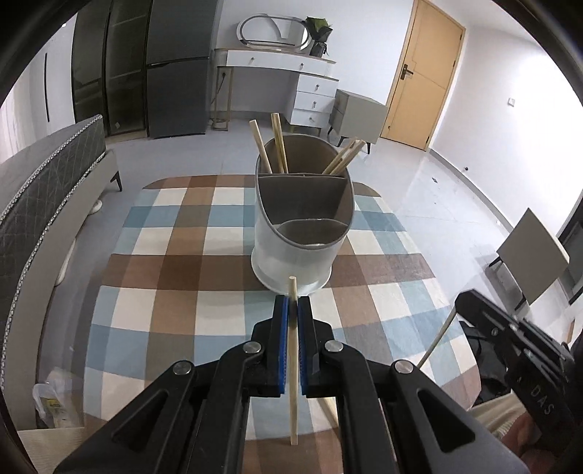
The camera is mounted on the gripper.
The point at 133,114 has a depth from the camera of 127.3 cm.
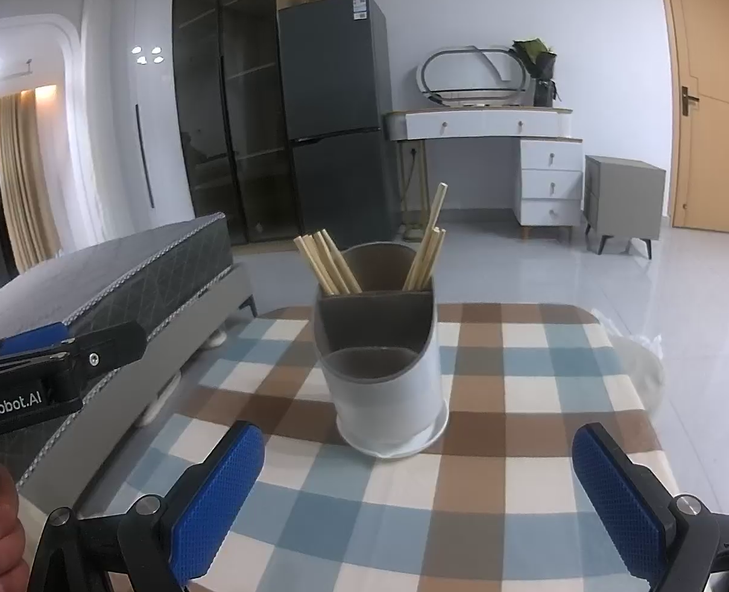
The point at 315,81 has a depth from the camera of 166.6 cm.
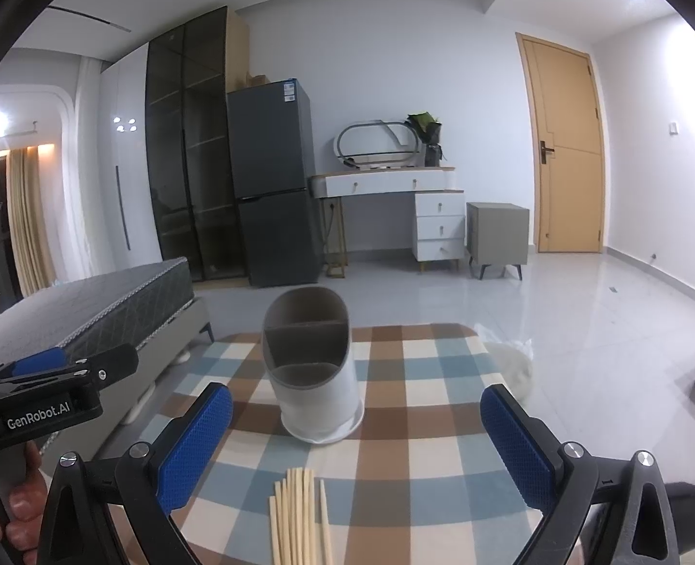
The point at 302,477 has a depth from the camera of 29.7 cm.
